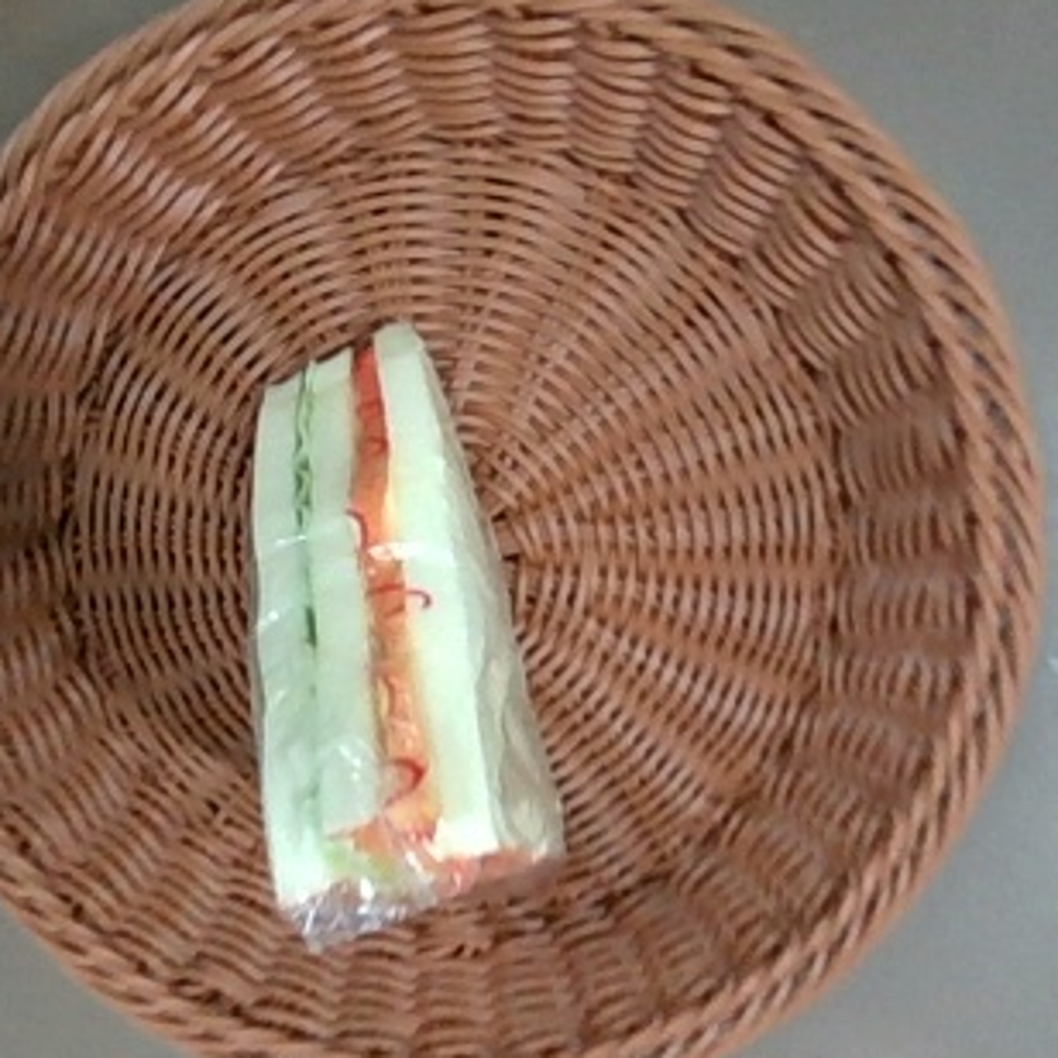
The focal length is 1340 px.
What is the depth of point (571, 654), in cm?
37.0
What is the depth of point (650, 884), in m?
0.383
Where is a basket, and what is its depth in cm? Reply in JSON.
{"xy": [712, 328], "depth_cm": 35.3}
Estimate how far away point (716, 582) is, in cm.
36.3
